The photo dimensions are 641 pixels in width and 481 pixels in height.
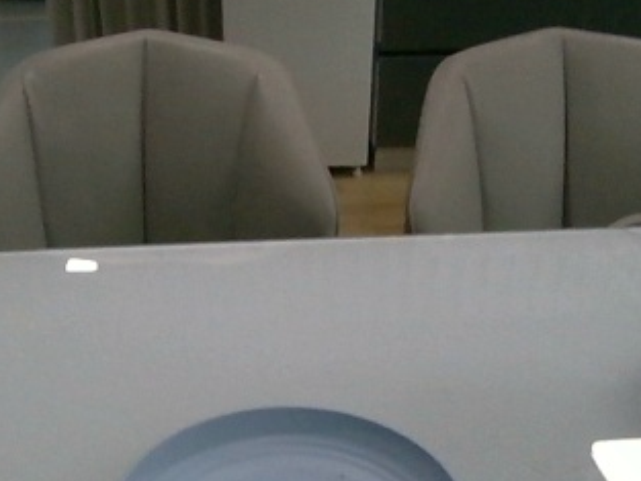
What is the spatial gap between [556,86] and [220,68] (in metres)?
0.415

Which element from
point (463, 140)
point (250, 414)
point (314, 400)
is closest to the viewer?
point (250, 414)

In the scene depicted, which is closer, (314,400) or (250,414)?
(250,414)

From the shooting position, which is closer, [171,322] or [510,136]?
[171,322]

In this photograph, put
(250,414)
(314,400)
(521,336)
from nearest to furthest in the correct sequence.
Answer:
(250,414) → (314,400) → (521,336)

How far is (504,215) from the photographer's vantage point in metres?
1.017

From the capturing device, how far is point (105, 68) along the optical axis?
1.019 m

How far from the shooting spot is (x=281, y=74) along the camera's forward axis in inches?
40.75

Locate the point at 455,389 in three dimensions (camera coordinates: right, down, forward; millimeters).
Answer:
(98, 110, 600)

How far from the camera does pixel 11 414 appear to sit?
1.837 ft

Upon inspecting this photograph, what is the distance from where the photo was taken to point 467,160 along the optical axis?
99.8cm

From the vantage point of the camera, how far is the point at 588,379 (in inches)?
24.18

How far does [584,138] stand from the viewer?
1051 mm

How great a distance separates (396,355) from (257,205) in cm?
37.0

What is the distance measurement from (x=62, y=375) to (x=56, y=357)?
0.031 meters

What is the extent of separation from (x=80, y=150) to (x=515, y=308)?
1.866 ft

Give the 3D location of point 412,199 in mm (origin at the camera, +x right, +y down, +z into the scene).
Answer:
(102, -43, 940)

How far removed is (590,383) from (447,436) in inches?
5.29

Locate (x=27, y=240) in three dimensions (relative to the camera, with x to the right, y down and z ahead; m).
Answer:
(-0.358, 0.000, 0.981)

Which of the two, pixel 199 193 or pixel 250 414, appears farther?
pixel 199 193

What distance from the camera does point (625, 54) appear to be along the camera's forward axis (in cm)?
108.4

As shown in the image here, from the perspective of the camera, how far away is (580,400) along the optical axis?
590 millimetres
